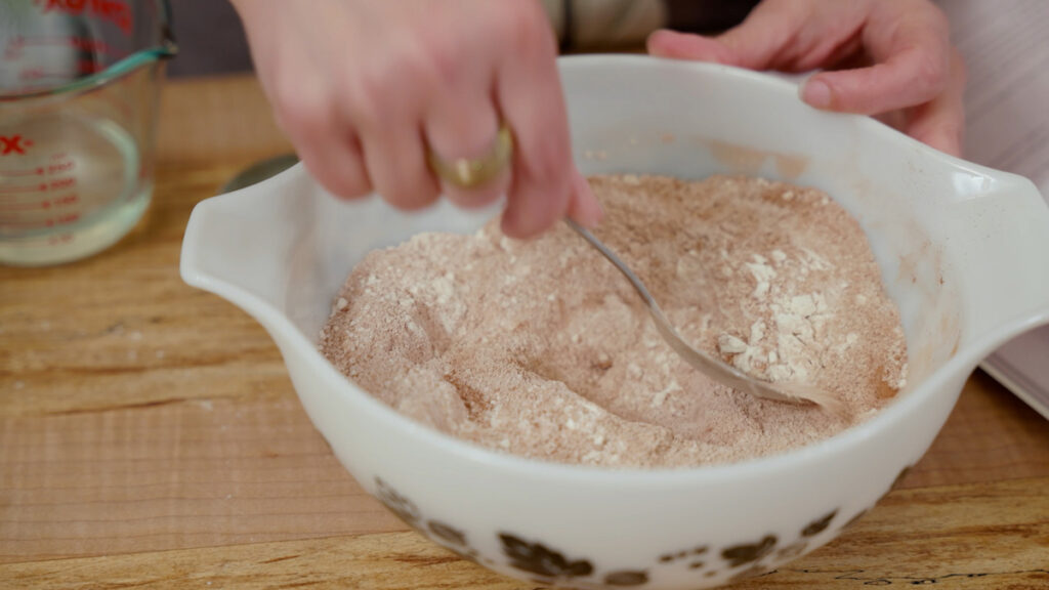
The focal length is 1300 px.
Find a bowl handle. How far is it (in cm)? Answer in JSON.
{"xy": [246, 240], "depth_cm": 40.1}
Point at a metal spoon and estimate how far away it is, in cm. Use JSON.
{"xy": [707, 360], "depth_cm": 43.1}
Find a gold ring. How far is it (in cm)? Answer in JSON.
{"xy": [477, 165], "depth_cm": 35.0}
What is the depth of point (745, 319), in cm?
45.4
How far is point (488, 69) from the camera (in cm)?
33.9
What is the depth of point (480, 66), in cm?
33.7
